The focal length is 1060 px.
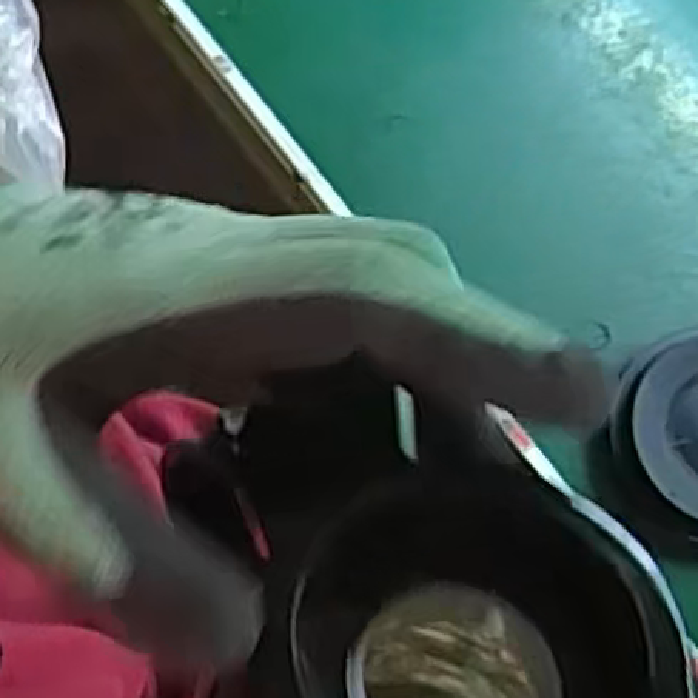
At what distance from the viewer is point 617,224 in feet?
2.16

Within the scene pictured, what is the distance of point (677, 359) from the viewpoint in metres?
0.61

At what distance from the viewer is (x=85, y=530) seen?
186mm

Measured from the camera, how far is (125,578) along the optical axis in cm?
18.1

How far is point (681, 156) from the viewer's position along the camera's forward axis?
0.66 m

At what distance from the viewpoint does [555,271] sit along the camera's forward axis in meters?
0.66

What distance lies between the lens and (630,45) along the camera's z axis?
2.267 ft

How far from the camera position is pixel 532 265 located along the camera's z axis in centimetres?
65.7

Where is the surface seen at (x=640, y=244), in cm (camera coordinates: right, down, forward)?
(17.4, -6.2, 65.3)

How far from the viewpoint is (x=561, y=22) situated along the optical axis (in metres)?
0.69
